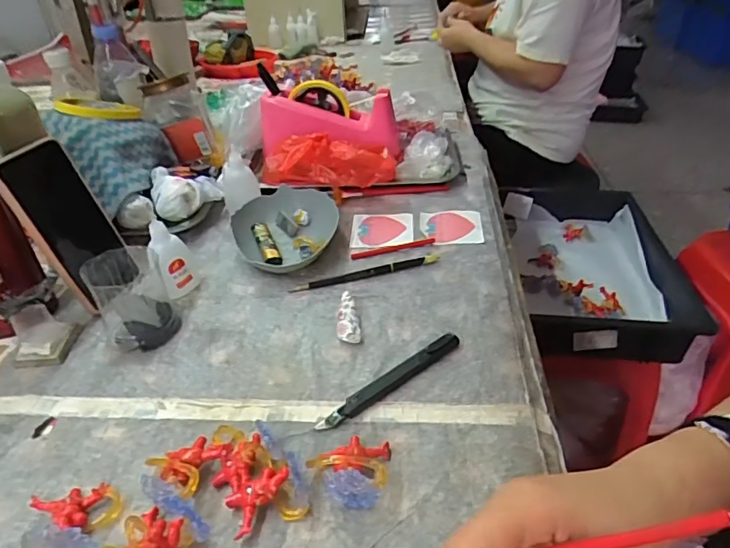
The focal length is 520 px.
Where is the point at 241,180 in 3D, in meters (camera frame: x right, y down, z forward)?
(-0.154, -0.116, 0.647)

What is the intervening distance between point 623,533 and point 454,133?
2.275 feet

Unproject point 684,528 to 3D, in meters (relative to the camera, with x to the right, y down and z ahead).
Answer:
(0.129, 0.103, 0.211)

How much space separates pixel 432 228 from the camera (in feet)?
2.02

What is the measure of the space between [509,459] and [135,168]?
52.6cm

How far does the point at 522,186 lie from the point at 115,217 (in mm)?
805

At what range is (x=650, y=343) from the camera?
2.551 feet

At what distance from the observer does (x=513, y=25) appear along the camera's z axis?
106.6cm

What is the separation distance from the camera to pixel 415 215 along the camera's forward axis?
64.7cm

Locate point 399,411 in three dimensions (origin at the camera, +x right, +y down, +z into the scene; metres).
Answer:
(0.027, 0.107, 0.407)

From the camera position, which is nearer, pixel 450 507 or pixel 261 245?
pixel 450 507

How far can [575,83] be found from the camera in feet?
3.68

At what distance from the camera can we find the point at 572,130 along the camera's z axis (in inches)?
46.17

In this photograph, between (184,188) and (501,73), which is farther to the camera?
(501,73)

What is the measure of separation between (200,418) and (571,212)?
92.1 cm

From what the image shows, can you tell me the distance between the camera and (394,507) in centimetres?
34.2

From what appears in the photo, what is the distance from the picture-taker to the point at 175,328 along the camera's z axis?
0.50 metres

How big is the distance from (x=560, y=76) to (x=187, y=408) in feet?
3.21

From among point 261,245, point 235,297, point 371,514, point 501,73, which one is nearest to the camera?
point 371,514

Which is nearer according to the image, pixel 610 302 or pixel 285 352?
pixel 285 352

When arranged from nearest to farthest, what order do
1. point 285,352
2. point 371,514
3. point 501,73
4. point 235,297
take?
point 371,514 < point 285,352 < point 235,297 < point 501,73

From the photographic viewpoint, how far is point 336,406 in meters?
0.41

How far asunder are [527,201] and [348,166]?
0.56 m
